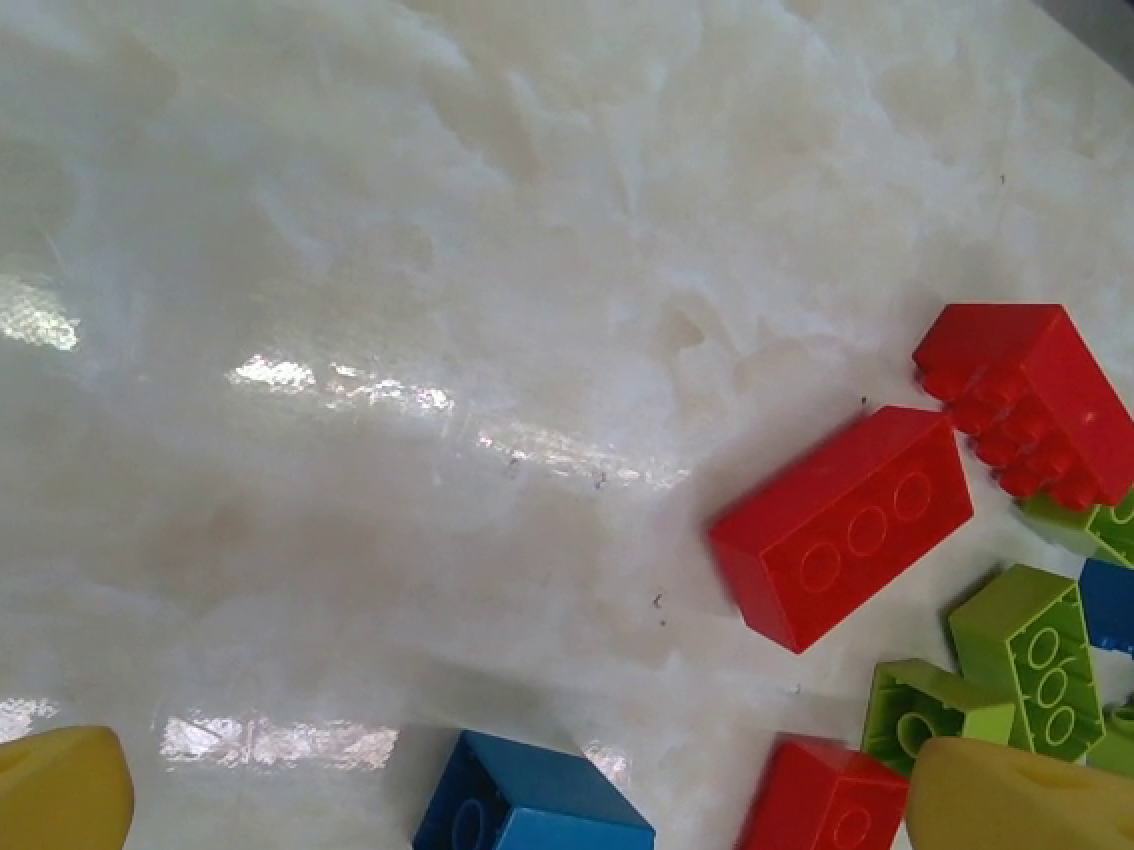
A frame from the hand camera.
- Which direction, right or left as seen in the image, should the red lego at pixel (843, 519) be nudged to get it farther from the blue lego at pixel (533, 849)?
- right
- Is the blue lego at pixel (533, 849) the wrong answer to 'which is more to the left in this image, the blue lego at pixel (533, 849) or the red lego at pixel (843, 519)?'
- no
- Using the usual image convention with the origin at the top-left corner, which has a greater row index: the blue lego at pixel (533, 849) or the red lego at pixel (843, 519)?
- the blue lego
